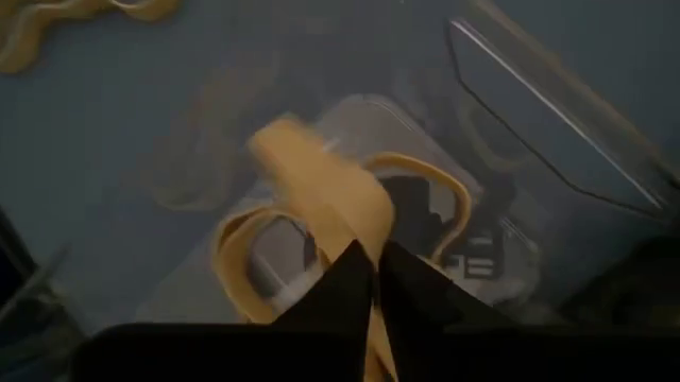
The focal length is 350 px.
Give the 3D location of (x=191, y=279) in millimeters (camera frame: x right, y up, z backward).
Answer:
(-87, -50, -198)

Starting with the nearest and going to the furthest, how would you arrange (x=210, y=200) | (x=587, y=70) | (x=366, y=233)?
1. (x=366, y=233)
2. (x=587, y=70)
3. (x=210, y=200)

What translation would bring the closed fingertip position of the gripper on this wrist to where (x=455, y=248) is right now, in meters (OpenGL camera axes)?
(0.046, -0.009, -0.065)

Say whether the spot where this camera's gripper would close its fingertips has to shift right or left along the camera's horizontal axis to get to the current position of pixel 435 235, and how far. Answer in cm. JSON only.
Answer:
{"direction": "right", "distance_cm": 3.5}

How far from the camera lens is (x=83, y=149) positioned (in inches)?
8.39

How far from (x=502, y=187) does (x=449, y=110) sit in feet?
0.152

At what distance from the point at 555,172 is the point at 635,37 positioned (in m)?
0.073

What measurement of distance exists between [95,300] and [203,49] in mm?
166

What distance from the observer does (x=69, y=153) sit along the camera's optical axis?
21.5 centimetres

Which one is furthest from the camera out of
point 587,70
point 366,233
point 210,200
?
point 210,200

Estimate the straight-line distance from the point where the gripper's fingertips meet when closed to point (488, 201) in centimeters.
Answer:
8.8

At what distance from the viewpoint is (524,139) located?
0.558ft

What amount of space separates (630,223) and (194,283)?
0.744ft

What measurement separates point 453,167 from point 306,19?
11.3cm

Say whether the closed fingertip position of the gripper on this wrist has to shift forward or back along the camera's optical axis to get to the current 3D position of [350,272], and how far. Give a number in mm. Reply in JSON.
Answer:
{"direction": "back", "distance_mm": 30}

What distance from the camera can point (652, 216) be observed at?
16.0 cm

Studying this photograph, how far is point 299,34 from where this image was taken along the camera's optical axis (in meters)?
0.190

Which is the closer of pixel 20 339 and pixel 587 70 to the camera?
pixel 587 70

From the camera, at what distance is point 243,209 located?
0.635 ft

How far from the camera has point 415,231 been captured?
176 millimetres

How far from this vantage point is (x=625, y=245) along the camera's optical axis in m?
0.162

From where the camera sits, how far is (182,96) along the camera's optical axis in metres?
0.202

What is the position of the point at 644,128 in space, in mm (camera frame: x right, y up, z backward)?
(141, 30, -161)

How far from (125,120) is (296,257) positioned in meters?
0.134

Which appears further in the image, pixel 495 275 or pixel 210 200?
pixel 210 200

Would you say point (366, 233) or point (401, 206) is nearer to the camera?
point (366, 233)

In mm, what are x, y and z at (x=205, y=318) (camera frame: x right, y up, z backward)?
(-79, -72, -196)
